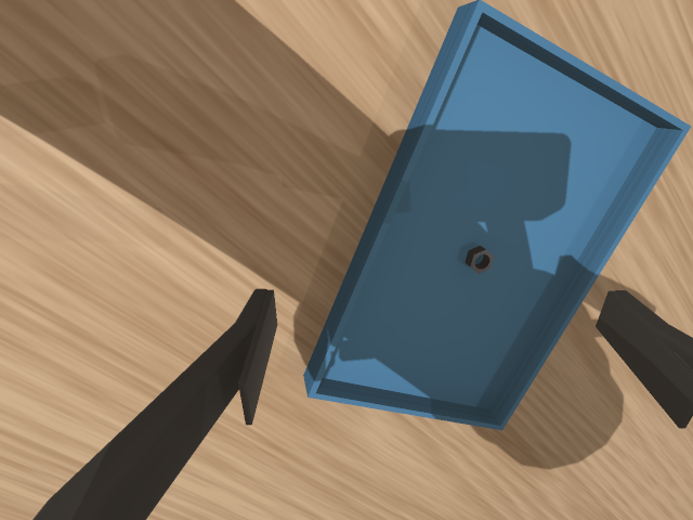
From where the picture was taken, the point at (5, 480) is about 17.1 centimeters away.
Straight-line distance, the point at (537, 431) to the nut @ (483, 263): 12.3 centimeters.
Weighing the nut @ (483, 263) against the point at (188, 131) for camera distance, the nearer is the point at (188, 131).
